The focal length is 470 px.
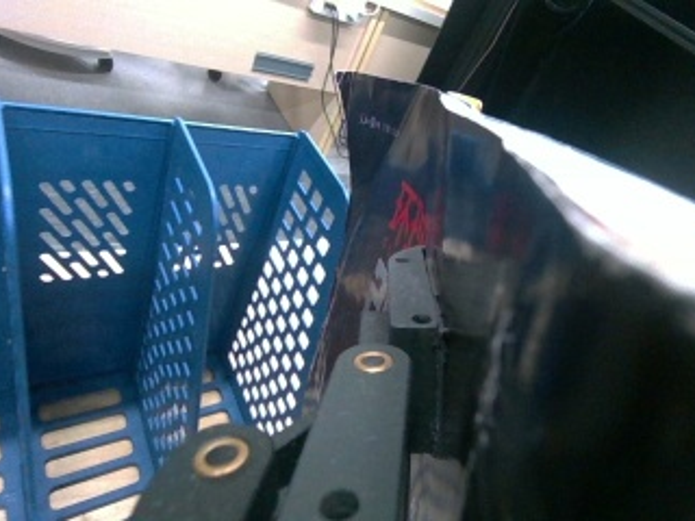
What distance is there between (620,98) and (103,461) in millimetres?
1667

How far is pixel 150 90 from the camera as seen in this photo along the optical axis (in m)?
1.92

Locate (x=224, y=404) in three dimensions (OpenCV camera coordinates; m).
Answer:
(-0.114, 0.136, 0.456)

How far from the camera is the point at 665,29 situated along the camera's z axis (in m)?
1.26

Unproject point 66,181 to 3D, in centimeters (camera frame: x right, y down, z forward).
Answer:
(-16.1, -4.6, 28.6)

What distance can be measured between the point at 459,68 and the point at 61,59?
4.715 ft

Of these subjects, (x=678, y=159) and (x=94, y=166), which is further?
(x=678, y=159)

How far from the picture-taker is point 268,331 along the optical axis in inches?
15.57

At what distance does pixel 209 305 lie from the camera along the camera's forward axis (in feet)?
0.86

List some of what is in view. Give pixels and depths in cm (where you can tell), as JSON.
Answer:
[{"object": "cover", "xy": [602, 326]}, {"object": "rack", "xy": [92, 250], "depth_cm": 33.0}]

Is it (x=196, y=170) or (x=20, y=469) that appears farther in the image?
(x=20, y=469)

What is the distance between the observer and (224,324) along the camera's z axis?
17.89 inches

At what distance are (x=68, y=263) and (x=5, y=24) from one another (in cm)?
132.5

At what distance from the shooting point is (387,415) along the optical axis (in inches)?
2.44

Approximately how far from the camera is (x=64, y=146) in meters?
0.27

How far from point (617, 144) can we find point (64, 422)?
1.66 meters

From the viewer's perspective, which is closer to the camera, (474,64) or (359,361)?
(359,361)

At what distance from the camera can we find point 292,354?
367mm
